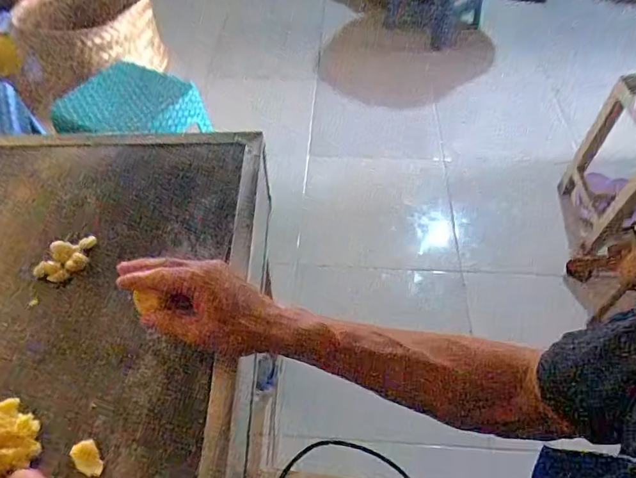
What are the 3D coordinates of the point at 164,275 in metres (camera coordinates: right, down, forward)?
(-0.137, 0.033, 0.415)

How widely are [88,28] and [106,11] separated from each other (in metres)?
0.079

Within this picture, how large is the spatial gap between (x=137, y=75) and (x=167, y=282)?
0.895 metres

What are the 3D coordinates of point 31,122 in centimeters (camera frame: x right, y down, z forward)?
(-73.1, -29.8, 118.3)

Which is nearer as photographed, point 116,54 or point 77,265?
point 77,265

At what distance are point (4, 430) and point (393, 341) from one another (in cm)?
34.0

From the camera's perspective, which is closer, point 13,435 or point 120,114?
point 13,435

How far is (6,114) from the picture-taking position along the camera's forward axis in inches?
43.79

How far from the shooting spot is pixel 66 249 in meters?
0.504

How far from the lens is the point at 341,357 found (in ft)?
1.423

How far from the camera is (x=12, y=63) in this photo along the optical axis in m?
1.704

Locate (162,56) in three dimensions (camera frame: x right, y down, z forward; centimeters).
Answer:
(-54.6, -64.1, 162.6)

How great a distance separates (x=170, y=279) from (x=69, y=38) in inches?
57.49

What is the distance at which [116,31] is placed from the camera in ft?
4.909

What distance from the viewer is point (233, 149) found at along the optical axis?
615 mm

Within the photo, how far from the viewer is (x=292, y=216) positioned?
923 mm

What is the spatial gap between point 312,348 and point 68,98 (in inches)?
39.81

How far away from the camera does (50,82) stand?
1.685 meters

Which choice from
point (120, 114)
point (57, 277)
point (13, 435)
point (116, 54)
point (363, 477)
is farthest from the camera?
point (116, 54)

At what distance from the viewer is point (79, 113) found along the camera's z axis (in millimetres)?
1126

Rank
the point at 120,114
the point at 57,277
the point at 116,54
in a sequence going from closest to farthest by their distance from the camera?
the point at 57,277
the point at 120,114
the point at 116,54

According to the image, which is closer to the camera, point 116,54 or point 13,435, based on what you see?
point 13,435

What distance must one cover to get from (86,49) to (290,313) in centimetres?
148.0
